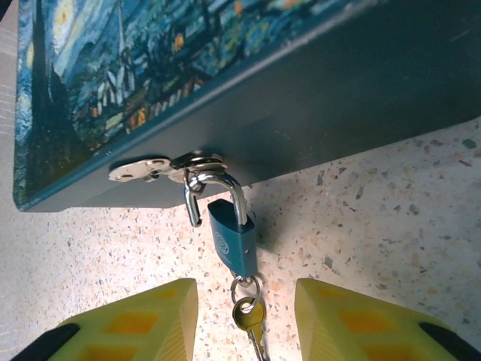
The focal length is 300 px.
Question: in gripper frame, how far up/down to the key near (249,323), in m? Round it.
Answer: Shift 0.04 meters down.

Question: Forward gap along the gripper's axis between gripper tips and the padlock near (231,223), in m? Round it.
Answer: Approx. 0.02 meters.

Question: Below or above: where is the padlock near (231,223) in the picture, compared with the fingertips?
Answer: In the picture, the padlock near (231,223) is above the fingertips.

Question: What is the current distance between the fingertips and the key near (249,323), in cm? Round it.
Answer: I estimate 4 centimeters.

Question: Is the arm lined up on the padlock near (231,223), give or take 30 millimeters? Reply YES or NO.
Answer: YES

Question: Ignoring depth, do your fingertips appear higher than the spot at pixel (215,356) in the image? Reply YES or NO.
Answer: YES.

